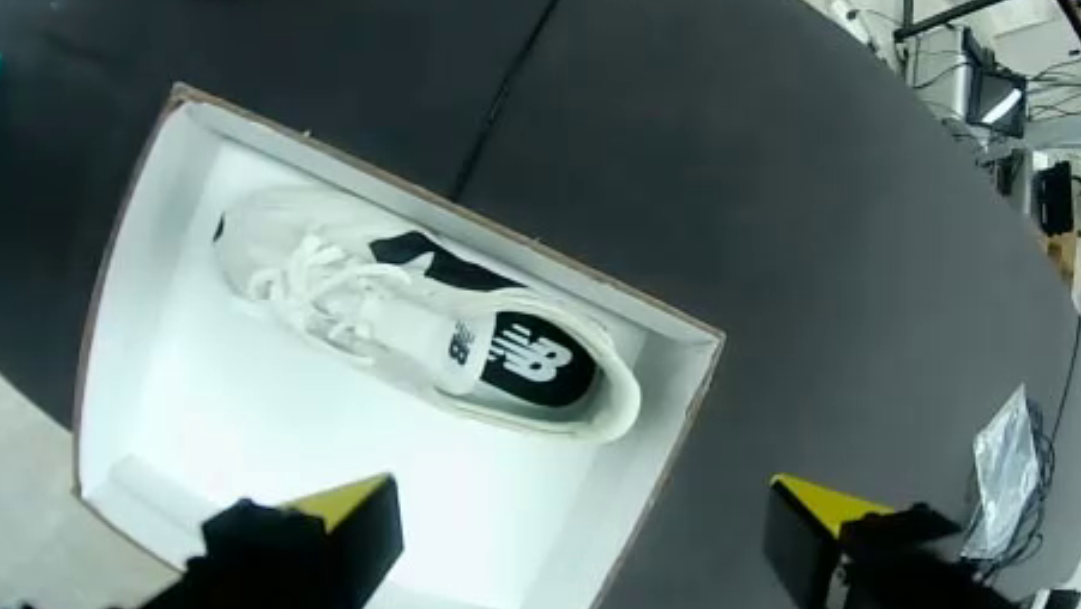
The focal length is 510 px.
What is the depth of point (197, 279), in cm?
30.0
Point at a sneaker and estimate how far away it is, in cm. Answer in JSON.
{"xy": [346, 272], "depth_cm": 25.9}
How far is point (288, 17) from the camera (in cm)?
30.4
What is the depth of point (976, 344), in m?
0.542
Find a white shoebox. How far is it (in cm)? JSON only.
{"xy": [209, 408], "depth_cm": 30.8}
